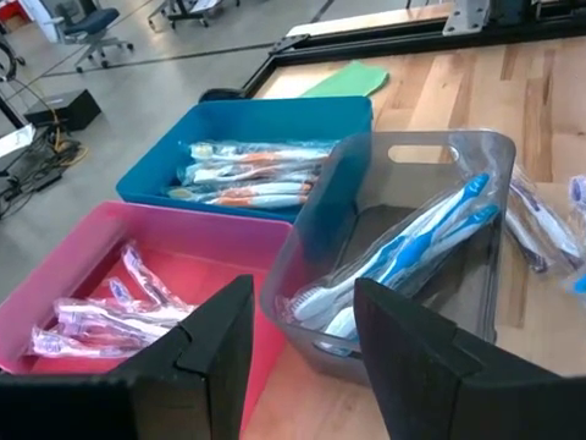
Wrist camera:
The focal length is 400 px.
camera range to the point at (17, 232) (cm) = 224.0
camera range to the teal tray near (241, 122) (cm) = 52.3
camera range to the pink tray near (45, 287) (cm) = 37.6
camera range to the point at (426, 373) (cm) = 6.9
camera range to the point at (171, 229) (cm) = 40.0
